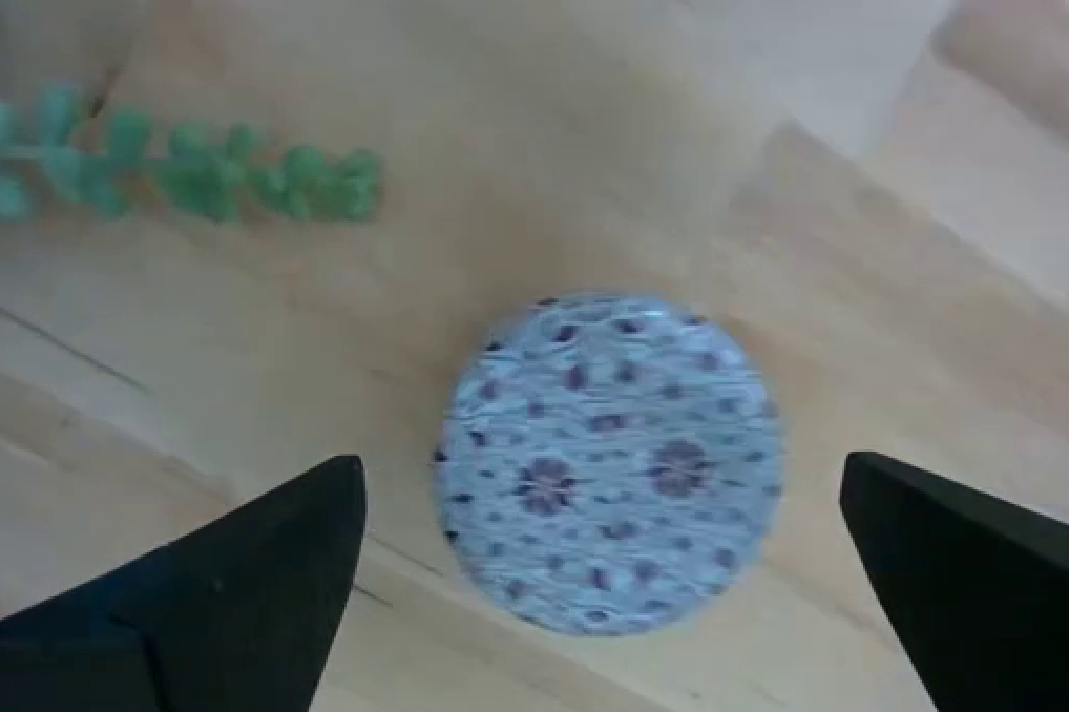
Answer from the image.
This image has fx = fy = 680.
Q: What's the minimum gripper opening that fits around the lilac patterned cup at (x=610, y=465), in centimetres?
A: Best guess: 5.9 centimetres.
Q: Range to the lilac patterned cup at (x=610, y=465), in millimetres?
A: Close to 113 millimetres.
